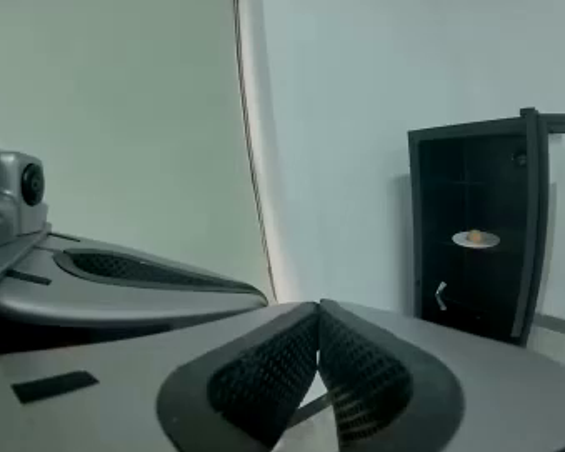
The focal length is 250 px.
Point x=509, y=199 appears at a camera distance of 68 centimeters.
In camera coordinates, point x=97, y=49 has a depth of 61 centimeters.
The estimated depth of point x=272, y=282 from the camera is 102 centimeters.
In this photo, of point x=427, y=27 and point x=227, y=9, the more distant one is point x=427, y=27.
